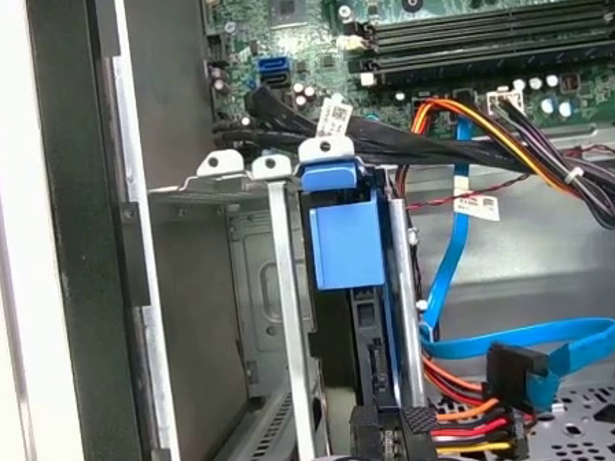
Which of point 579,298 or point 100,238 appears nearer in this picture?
point 100,238

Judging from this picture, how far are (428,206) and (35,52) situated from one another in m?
0.220

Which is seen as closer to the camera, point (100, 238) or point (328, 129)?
point (100, 238)

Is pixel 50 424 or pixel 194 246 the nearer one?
pixel 194 246

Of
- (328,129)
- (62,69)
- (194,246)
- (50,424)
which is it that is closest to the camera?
(62,69)

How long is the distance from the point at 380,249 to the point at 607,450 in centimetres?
15.0

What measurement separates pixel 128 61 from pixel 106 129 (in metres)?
0.022

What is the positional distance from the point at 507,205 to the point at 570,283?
5.9 cm

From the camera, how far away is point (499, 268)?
315mm

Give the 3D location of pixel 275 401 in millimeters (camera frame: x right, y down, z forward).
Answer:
(-18, 95, 308)

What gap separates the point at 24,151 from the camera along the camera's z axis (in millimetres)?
359

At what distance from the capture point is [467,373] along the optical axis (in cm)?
32.0

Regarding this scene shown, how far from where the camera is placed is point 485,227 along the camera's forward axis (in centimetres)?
31.6

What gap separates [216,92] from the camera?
31.2cm

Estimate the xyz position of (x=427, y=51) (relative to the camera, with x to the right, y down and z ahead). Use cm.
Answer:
(6.6, -9.9, 29.4)

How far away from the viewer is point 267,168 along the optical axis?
172mm

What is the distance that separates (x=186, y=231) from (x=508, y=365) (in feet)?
0.512

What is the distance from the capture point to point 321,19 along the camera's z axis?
1.008ft

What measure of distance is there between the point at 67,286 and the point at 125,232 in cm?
2.2

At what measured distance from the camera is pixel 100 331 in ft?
0.543

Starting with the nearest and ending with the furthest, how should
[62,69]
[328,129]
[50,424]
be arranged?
[62,69]
[328,129]
[50,424]

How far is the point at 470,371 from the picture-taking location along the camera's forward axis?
319 mm

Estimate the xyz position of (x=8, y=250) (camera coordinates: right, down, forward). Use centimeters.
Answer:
(-19.0, 1.3, 36.3)
